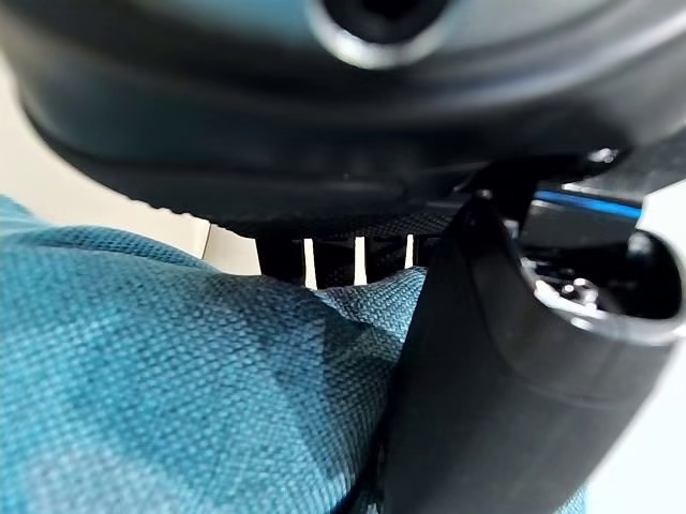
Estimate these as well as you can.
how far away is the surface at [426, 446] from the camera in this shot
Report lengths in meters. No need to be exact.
~0.07m
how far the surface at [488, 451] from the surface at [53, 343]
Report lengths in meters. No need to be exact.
~0.09m
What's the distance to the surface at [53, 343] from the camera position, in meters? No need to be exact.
~0.06m
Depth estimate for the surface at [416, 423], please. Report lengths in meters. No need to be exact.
~0.07m
